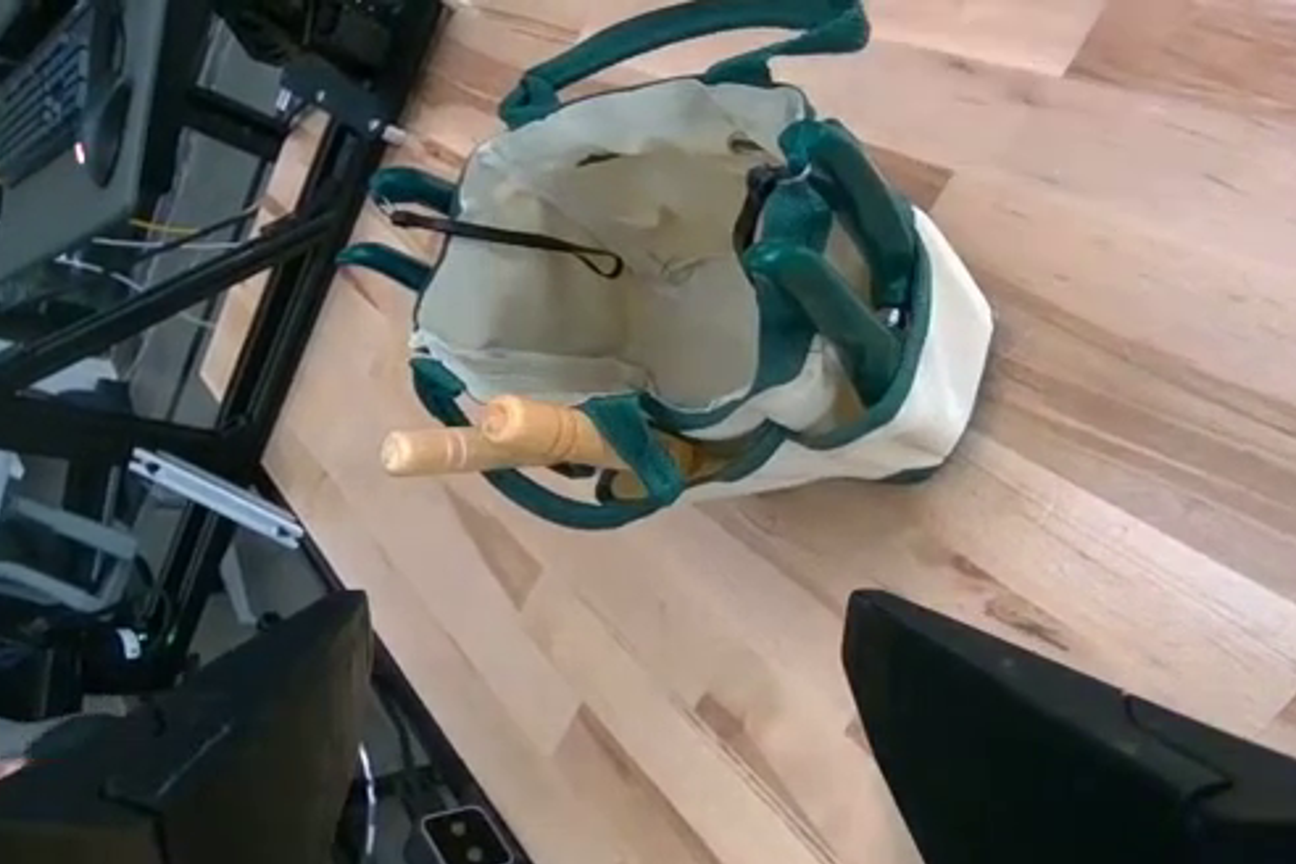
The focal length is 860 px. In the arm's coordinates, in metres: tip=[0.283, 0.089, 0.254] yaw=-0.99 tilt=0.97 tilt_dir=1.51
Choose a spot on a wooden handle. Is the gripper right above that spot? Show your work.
Wooden handle: at (441, 449)
Spot straight below the gripper: (1190, 617)
Offset right in the picture: about -0.167 m
Offset up in the picture: about 0.057 m
Picture right, in the arm's axes = (cos(yaw), sin(yaw)) = (cos(-0.99), sin(-0.99)) = (0.549, -0.836)
Picture up, in the arm's axes = (-sin(yaw), cos(yaw)) = (0.836, 0.549)
Move = offset right * picture right + offset up * picture up = -0.167 * (0.549, -0.836) + 0.057 * (0.836, 0.549) = (-0.044, 0.171) m
Goal = tip + move = (0.283, 0.089) + (-0.044, 0.171) = (0.239, 0.260) m
Length of the move = sqrt((-0.044)^2 + 0.171^2) = 0.177 m
Lined up (within 0.02 m)? 0.177 >= 0.02, so no
